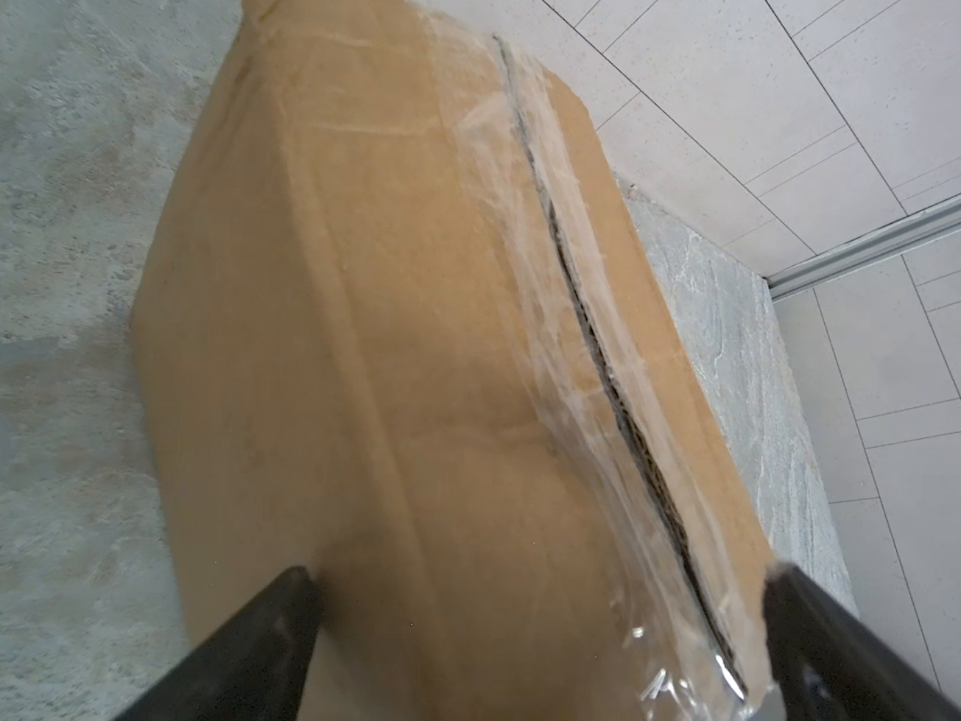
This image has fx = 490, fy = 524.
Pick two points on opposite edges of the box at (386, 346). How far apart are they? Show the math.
Physical span ≈ 20.1 cm
Opposite edges: (134, 348), (680, 344)
Span in pixels = √((680 − 134)² + (348 − 344)²) = 546 px
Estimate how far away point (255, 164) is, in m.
0.11
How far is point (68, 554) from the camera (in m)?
0.17
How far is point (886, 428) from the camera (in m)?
0.68
